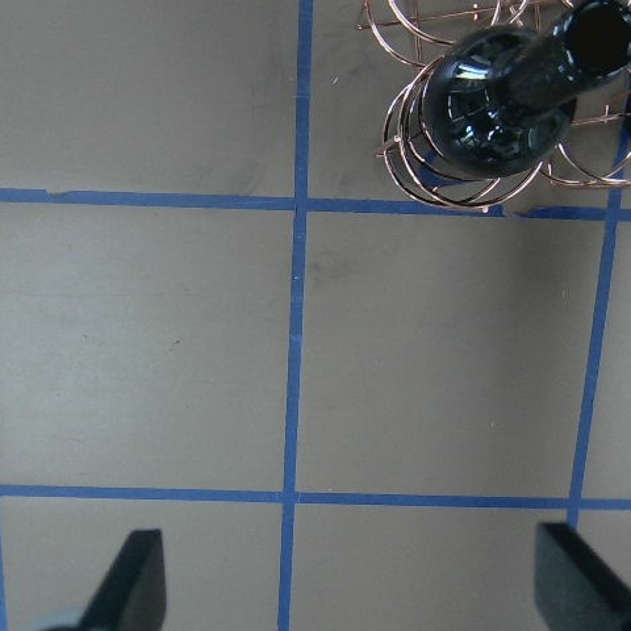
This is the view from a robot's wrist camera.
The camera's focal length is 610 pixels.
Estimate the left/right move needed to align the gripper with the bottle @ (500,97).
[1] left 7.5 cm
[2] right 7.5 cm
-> 2
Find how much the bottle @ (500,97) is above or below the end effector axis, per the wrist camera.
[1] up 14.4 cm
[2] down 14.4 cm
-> 1
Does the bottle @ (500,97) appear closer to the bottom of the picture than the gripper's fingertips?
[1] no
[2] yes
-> 1
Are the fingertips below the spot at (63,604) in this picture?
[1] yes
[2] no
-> 2
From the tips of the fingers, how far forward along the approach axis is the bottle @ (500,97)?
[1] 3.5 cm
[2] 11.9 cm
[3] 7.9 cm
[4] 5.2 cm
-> 2
